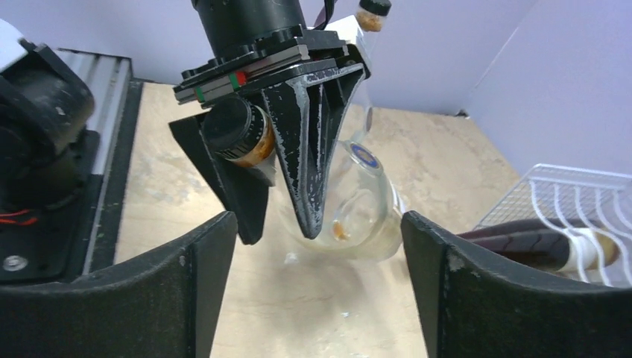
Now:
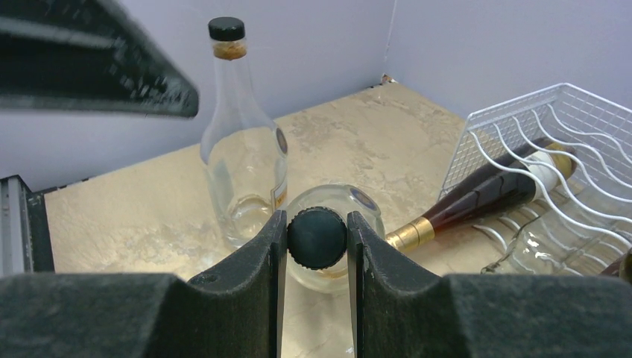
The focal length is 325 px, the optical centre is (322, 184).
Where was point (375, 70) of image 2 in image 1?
[456, 102]
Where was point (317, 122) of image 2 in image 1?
[387, 123]
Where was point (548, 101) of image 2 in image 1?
[616, 188]
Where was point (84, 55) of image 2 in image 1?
moved
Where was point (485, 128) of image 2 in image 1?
[544, 185]
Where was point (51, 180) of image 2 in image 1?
[153, 74]
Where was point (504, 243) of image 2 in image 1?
hidden
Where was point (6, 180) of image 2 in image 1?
[121, 58]
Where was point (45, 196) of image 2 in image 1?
[145, 84]
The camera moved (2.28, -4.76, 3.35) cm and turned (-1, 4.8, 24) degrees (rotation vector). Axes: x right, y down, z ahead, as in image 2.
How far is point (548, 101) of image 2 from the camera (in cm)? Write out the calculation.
Same point in image 1: (616, 188)
Lens distortion: small
Without the rotation = (616, 188) rotated by (1, -4.8, -24) degrees = (548, 75)
Parallax in y = 75 - 101 = -26 px
Pixels from centre = 75 - 184 = -109 px
Depth = (focal length × move down - pixels from centre × move ahead) / parallax = (325 × (-4.76) - (-109) × 3.35) / (-26) = (-1547 - (-365.15)) / (-26) = -1181.85 / (-26) = 45.5 cm
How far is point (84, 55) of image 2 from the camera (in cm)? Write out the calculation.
Same point in image 1: it moved, so can't triangulate
Depth by eye ≈ 10.7 cm
